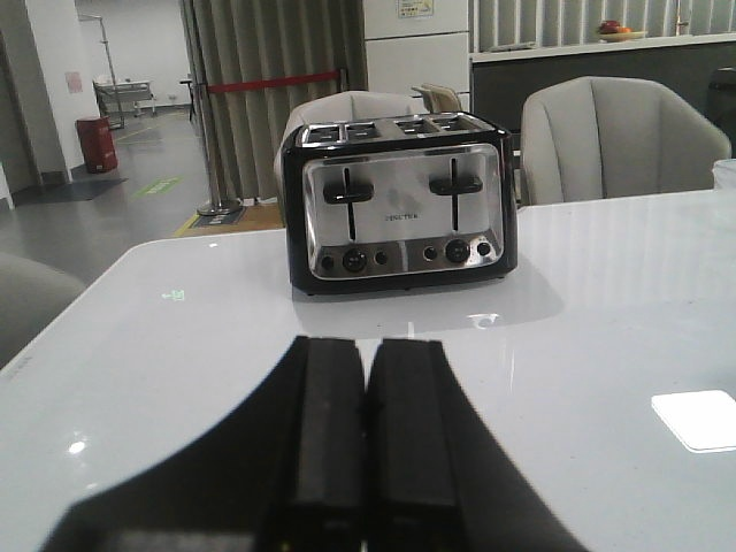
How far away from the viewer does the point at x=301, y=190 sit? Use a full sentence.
The depth of the point at x=301, y=190 is 603 millimeters.

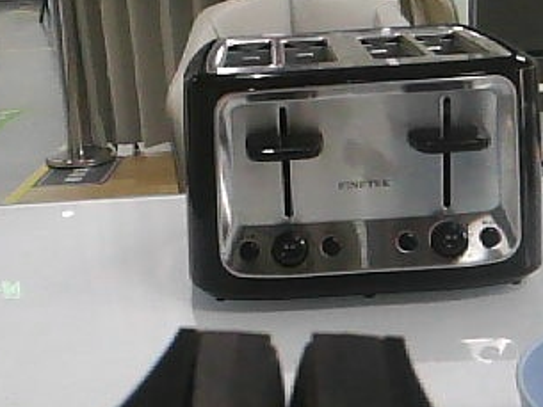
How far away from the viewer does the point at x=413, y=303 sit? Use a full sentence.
The depth of the point at x=413, y=303 is 645 millimeters.

